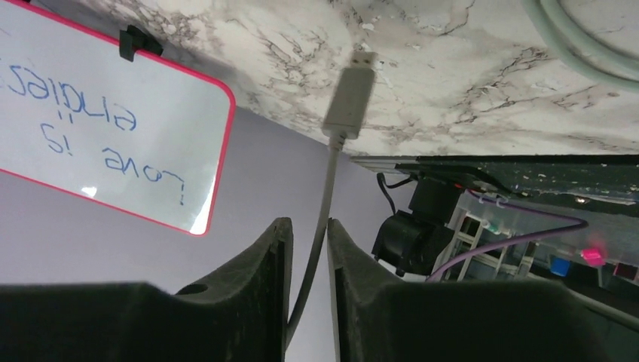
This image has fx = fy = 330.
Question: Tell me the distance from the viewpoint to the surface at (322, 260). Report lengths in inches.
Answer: 29.8 inches

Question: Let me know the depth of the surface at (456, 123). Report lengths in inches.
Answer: 10.3 inches

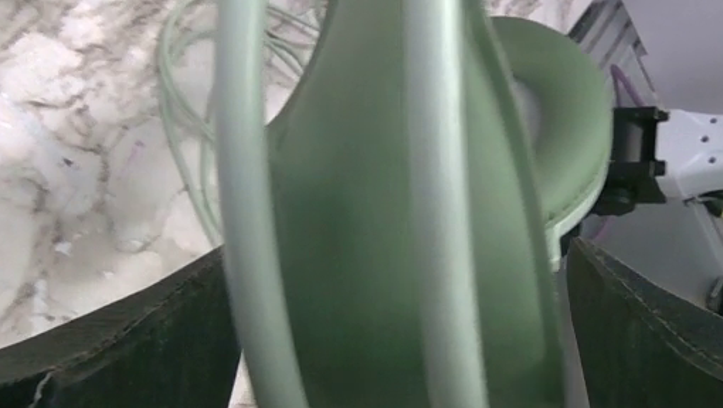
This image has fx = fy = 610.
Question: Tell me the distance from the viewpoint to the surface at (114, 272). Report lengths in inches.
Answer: 14.5 inches

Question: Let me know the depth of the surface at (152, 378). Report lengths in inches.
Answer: 3.9 inches

